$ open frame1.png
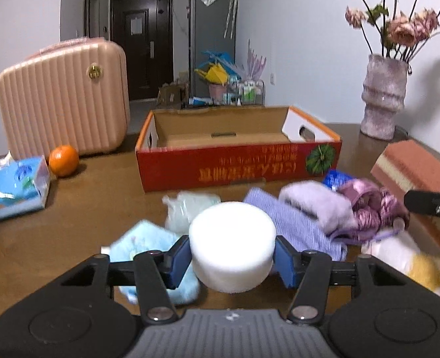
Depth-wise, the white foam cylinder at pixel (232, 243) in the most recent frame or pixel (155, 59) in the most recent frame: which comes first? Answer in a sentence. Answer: Between the white foam cylinder at pixel (232, 243) in the most recent frame and pixel (155, 59) in the most recent frame, the lens is nearest to the white foam cylinder at pixel (232, 243) in the most recent frame.
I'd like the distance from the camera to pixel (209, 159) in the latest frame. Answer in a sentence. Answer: The camera depth at pixel (209, 159) in the latest frame is 348 mm.
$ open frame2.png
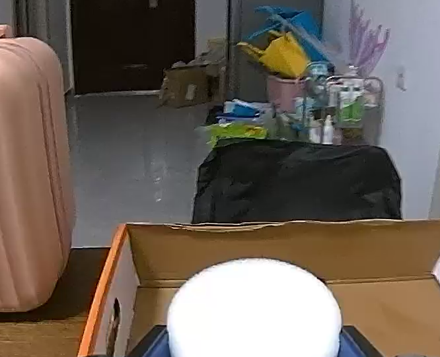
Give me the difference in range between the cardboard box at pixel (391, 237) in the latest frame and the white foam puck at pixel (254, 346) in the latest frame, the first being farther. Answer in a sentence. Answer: Along the optical axis, the cardboard box at pixel (391, 237) in the latest frame lies beyond the white foam puck at pixel (254, 346) in the latest frame by 317 mm.
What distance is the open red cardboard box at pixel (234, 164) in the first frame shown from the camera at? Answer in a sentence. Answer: The camera is separated from the open red cardboard box at pixel (234, 164) in the first frame shown by 359 mm.
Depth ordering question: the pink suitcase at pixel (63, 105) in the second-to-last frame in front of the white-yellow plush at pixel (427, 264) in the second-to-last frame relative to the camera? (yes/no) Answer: no
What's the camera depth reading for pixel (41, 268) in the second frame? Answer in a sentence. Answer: Relative to the camera, pixel (41, 268) in the second frame sits at a depth of 394 mm.
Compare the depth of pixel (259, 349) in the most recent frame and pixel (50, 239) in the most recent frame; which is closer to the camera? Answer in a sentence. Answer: Between pixel (259, 349) in the most recent frame and pixel (50, 239) in the most recent frame, the one more in the foreground is pixel (259, 349) in the most recent frame.
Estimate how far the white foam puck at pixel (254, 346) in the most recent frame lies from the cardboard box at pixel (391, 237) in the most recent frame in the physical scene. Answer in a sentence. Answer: The distance of the cardboard box at pixel (391, 237) in the most recent frame from the white foam puck at pixel (254, 346) in the most recent frame is about 353 mm.
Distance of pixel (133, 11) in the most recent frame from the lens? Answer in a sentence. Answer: From where the picture was taken, pixel (133, 11) in the most recent frame is about 4393 mm away.
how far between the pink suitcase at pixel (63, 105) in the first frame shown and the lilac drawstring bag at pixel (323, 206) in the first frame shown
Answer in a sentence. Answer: The segment joining the pink suitcase at pixel (63, 105) in the first frame shown and the lilac drawstring bag at pixel (323, 206) in the first frame shown has a length of 484 mm.
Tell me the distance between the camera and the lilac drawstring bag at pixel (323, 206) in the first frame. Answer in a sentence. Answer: From the lens, the lilac drawstring bag at pixel (323, 206) in the first frame is about 235 mm away.
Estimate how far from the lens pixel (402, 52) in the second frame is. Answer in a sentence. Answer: Along the camera's viewing axis, pixel (402, 52) in the second frame is 1730 mm out.
